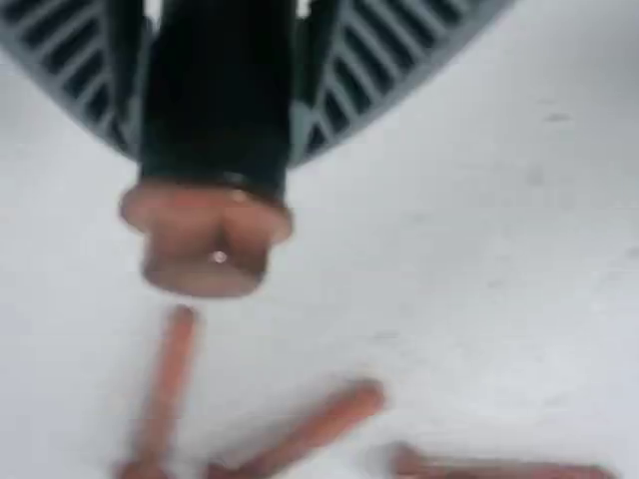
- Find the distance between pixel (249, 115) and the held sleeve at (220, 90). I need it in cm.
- 0.8 cm.
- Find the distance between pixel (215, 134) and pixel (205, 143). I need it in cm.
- 0.3 cm.
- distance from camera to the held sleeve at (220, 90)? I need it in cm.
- 9.5 cm.
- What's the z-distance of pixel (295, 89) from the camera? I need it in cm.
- 10.4 cm.
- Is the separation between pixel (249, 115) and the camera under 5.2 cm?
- No.
